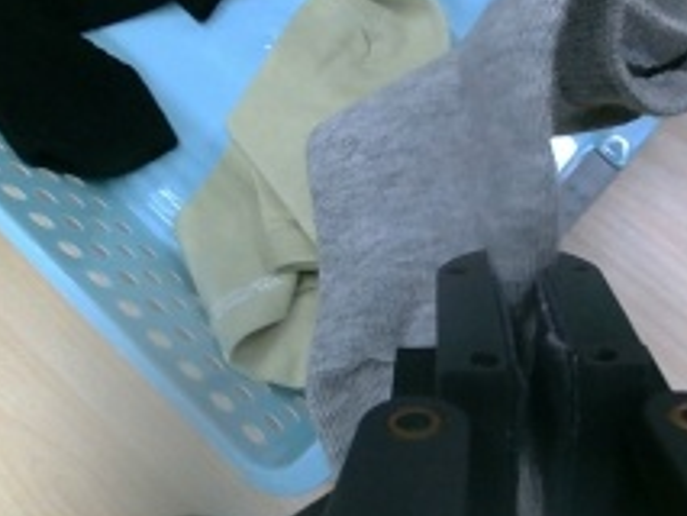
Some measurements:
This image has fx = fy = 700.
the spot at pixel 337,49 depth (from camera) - 12 inches
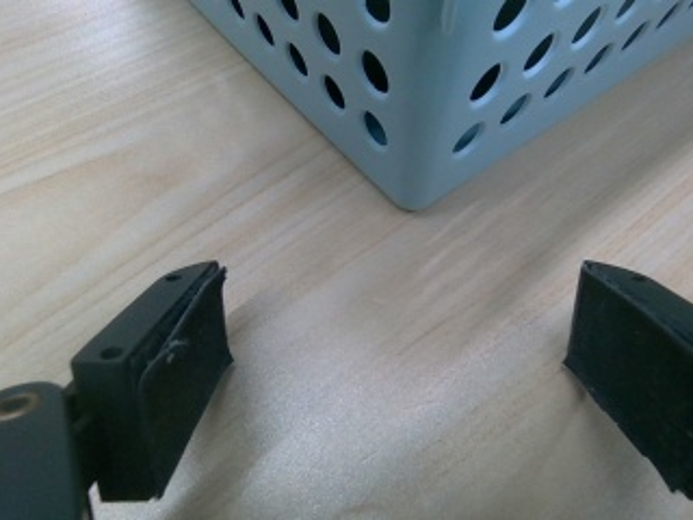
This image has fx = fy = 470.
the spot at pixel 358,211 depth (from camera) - 6 inches
